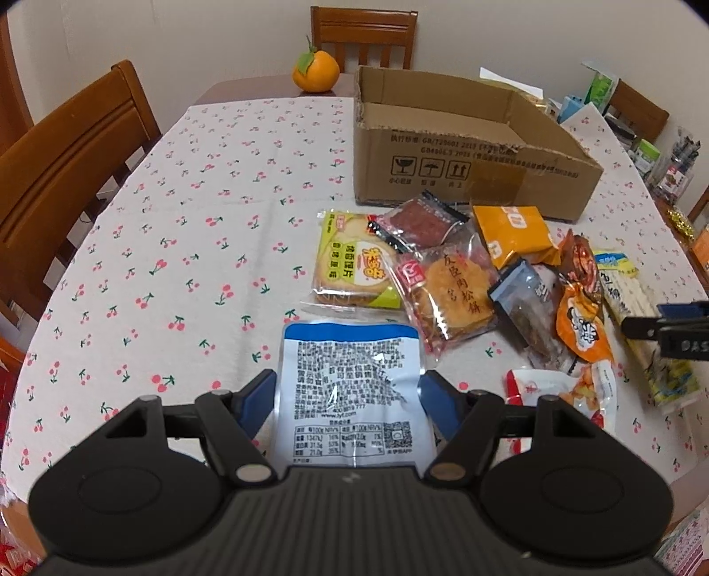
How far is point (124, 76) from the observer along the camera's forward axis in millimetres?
337

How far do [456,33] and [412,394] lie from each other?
140.7cm

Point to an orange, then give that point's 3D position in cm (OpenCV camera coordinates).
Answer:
(314, 75), at (-6.0, -36.7, 45.4)

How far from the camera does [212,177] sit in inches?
12.62

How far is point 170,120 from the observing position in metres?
1.19

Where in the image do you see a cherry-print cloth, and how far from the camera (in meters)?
(199, 231), 0.269 meters

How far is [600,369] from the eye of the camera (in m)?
0.18

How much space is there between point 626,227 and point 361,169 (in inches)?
14.16

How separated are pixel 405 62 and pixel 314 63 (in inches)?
31.23

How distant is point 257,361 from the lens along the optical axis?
0.649 ft

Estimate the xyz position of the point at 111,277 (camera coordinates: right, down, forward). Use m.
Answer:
(-0.209, -0.018, 0.233)

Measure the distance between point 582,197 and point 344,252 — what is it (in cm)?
26.1

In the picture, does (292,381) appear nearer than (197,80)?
Yes

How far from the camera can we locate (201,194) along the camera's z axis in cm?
30.1

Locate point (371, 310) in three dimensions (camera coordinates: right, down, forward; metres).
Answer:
(0.014, 0.009, 0.222)

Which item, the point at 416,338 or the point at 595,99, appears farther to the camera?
the point at 595,99

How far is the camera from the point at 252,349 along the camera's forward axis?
203 millimetres

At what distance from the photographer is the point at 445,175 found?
26.3cm

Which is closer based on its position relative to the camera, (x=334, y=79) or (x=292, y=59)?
(x=334, y=79)
